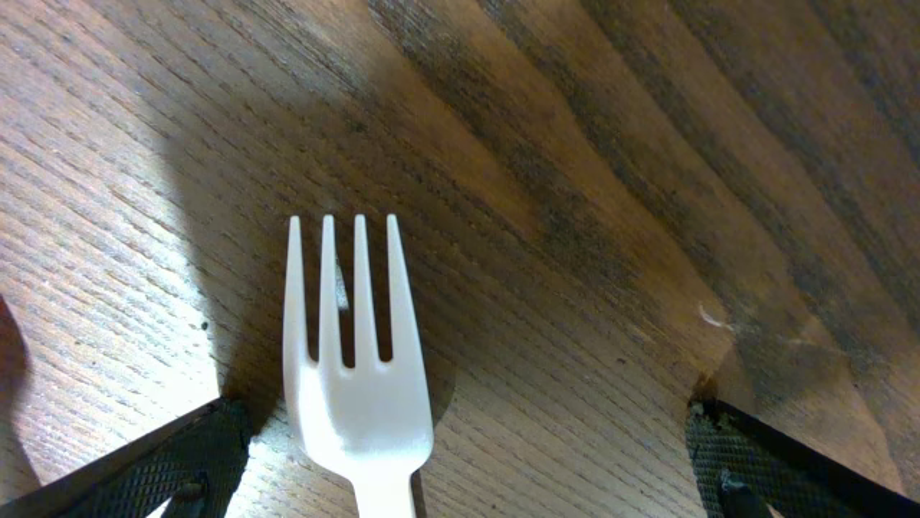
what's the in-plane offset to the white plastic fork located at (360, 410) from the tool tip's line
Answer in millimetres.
left 18 millimetres / up 10 millimetres
